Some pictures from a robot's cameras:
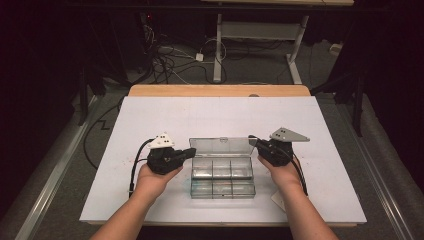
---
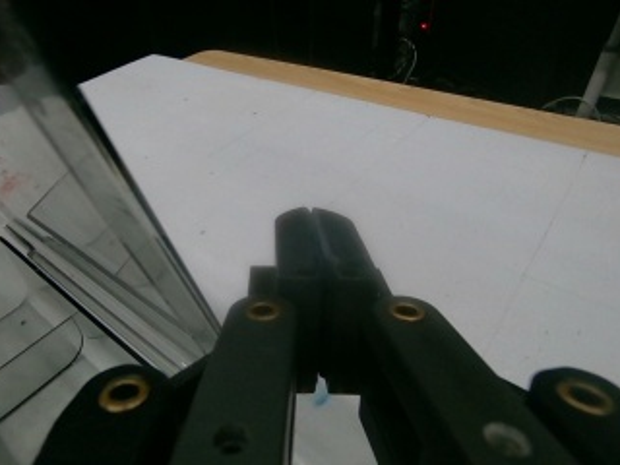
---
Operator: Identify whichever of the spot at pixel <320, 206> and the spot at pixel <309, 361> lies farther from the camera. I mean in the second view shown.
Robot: The spot at pixel <320, 206>.
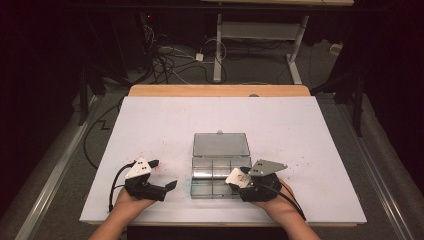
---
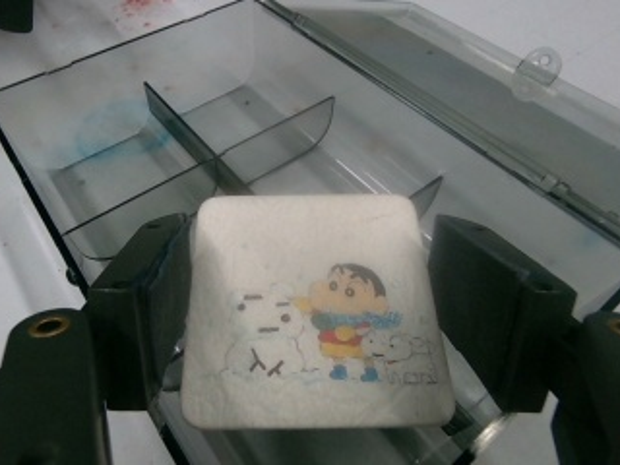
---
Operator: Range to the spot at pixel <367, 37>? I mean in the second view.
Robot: Approximately 158.7 cm.
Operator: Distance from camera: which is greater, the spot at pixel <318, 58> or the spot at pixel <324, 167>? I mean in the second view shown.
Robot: The spot at pixel <318, 58>.
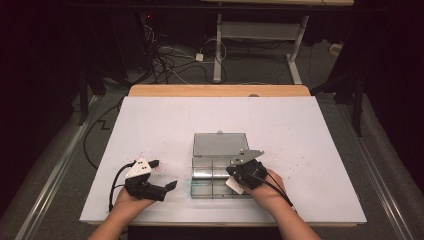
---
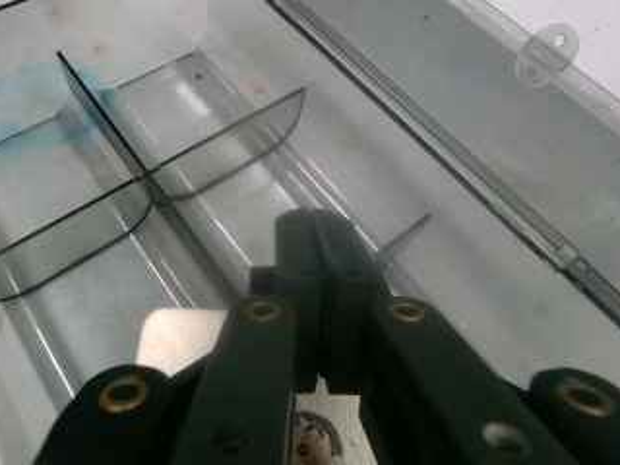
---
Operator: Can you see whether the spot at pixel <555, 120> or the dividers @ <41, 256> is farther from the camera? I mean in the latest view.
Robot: The spot at pixel <555, 120>.
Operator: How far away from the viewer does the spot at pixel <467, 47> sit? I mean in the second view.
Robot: Approximately 146.4 cm.
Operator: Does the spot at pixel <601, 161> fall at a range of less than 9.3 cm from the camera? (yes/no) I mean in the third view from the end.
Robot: No.
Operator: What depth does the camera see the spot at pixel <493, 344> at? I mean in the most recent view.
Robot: Approximately 13.7 cm.
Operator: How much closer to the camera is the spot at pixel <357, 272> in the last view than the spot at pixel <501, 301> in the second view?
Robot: 14.0 cm.
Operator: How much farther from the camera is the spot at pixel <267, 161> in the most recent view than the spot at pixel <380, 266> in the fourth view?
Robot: 6.6 cm.
